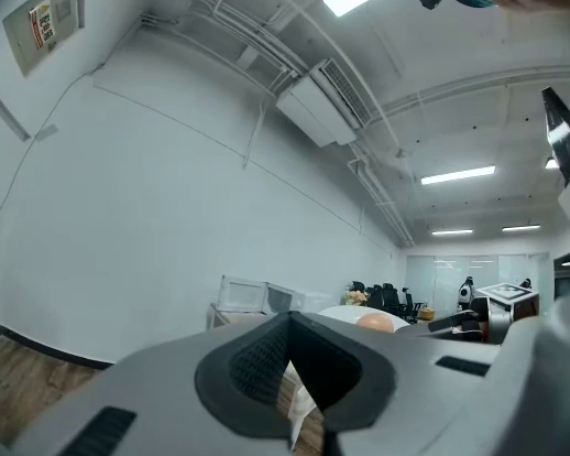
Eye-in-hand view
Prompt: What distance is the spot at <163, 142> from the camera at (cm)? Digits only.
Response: 108

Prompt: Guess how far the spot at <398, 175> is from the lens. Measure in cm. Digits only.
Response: 335

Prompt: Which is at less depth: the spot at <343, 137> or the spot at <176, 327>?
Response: spot at <176, 327>

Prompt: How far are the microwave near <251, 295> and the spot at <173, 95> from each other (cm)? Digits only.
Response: 188

